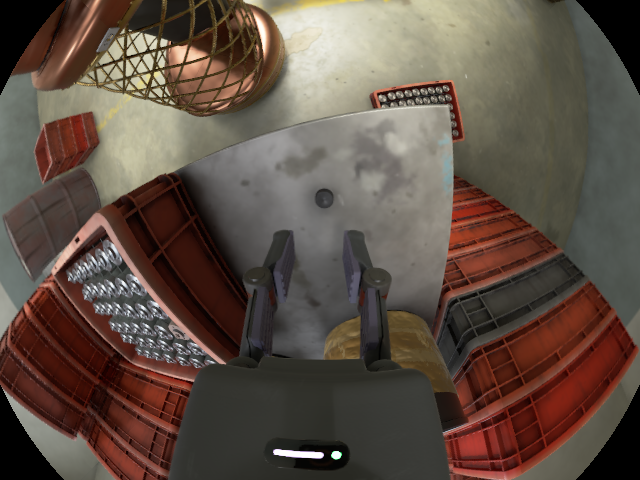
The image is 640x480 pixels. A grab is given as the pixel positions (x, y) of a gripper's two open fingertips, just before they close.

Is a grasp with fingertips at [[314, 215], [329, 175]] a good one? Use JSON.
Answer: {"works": true}

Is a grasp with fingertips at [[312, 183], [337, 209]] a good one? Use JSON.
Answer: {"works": true}

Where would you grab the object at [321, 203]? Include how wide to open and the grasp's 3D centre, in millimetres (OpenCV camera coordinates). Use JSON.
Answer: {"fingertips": [[304, 196], [343, 197]], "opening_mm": 40, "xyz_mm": [4, -44, 216]}

